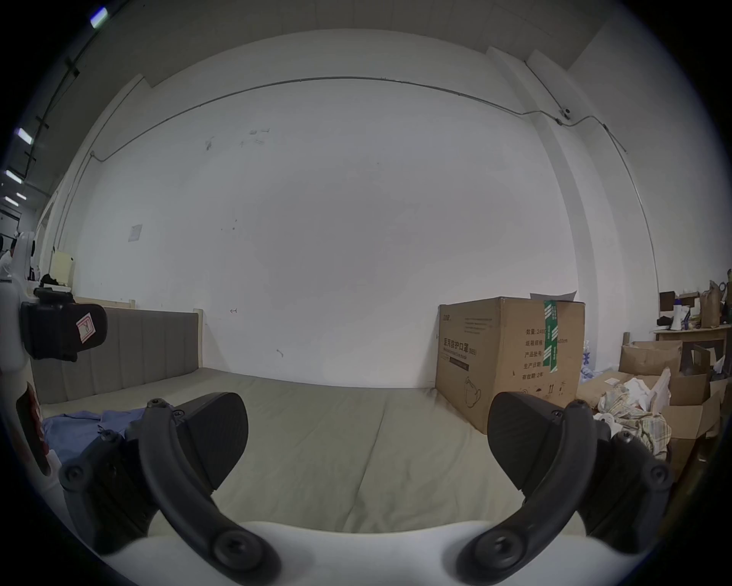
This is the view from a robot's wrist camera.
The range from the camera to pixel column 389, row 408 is 0.9 m.
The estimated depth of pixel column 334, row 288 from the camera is 1.2 m.
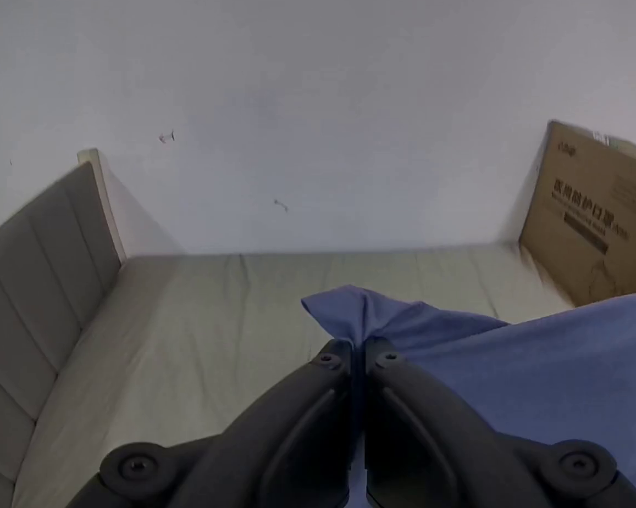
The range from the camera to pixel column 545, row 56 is 0.7 m.
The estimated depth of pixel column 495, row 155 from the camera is 0.9 m.
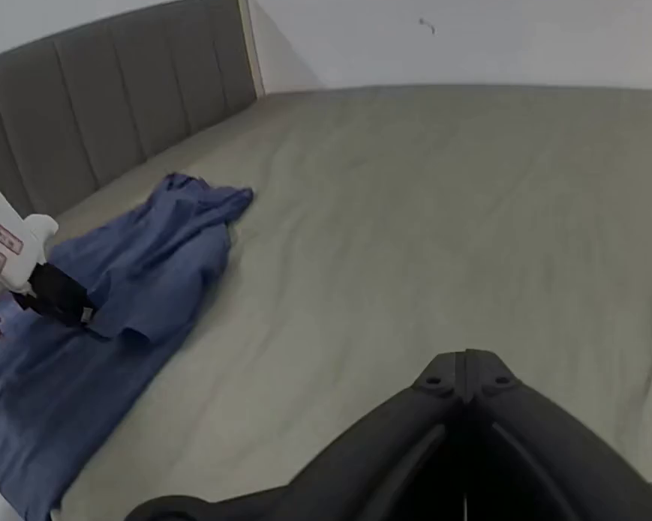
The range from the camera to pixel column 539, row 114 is 0.7 m.
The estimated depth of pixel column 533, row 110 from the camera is 0.8 m.
